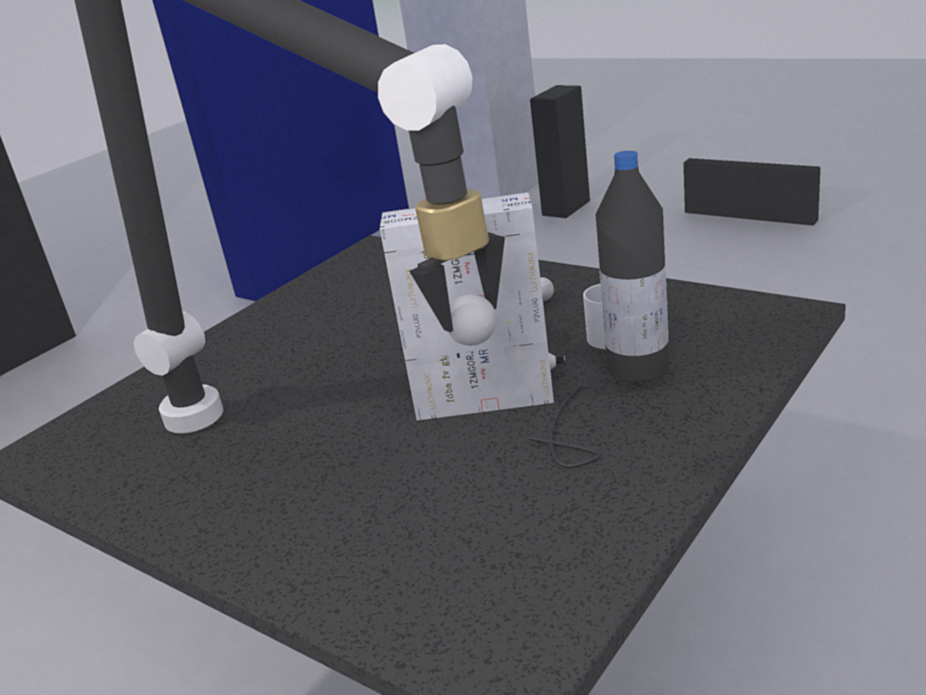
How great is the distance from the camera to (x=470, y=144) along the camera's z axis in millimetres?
3765

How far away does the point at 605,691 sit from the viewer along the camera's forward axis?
1.617m

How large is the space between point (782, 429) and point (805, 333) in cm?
93.2

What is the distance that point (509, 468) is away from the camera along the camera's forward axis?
1158 millimetres

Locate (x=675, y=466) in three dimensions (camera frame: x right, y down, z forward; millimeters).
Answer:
(255, 142, 1116)

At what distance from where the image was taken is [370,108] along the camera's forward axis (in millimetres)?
3612

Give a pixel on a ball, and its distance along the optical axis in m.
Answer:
(472, 320), 0.997 m

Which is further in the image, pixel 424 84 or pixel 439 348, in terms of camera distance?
pixel 439 348

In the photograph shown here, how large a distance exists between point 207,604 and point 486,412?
0.441 m

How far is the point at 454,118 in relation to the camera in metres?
0.916

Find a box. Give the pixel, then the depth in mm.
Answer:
(514, 340), 1230 mm

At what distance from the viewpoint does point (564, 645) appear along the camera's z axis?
894 millimetres

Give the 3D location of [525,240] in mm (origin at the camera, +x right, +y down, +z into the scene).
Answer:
(78, -133, 1164)

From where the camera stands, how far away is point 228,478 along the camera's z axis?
1.226m

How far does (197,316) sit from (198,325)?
2.042m

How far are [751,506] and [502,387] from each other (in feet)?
3.152

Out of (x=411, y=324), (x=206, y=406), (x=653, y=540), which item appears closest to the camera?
(x=653, y=540)

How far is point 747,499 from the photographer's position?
6.596ft

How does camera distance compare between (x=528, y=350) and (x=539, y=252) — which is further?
(x=539, y=252)
